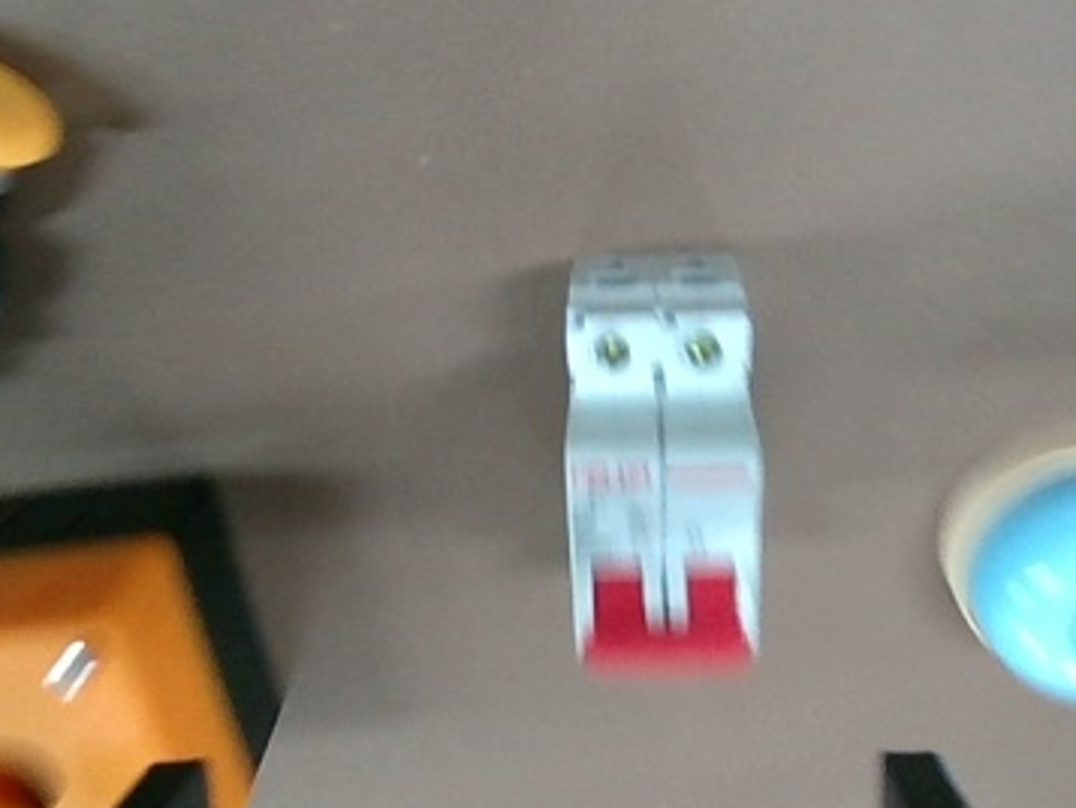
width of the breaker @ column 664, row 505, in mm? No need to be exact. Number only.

37

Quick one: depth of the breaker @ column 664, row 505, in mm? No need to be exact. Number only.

220

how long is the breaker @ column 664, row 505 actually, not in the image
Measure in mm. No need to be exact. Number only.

89

